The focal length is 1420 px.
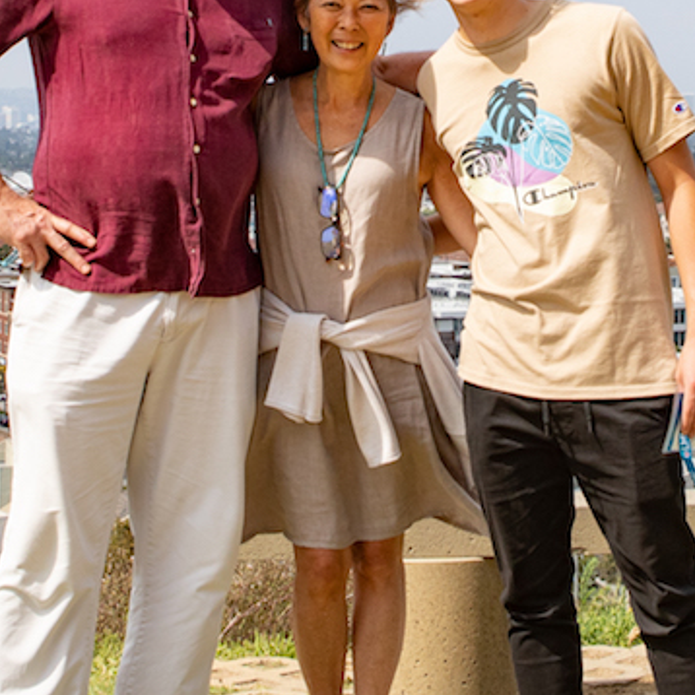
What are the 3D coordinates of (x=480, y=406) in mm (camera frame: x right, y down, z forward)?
(228, 101, 2463)

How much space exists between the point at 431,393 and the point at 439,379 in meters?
0.03

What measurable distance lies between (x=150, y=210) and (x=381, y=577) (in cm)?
82

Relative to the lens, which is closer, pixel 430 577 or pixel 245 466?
pixel 245 466

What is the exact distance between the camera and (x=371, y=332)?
2.59 metres

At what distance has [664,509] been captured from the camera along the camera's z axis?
7.75 feet

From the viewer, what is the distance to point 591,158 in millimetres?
2330

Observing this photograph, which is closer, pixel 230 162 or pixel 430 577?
pixel 230 162

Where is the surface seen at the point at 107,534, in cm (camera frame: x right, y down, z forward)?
(-42, 33, 256)

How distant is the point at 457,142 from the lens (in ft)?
8.06

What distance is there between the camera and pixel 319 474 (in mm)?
2625

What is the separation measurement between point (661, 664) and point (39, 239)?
1265mm

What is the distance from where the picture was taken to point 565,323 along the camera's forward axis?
7.72ft

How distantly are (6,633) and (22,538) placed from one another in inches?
6.5

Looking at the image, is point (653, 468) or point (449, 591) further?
point (449, 591)

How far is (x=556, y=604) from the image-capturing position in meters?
2.53

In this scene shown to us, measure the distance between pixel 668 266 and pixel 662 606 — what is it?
0.56m

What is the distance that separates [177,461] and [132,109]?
2.05 ft

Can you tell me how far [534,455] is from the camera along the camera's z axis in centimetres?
245

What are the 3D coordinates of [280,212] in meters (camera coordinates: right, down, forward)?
(-0.12, -0.25, 2.59)

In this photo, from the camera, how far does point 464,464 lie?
2.73 m
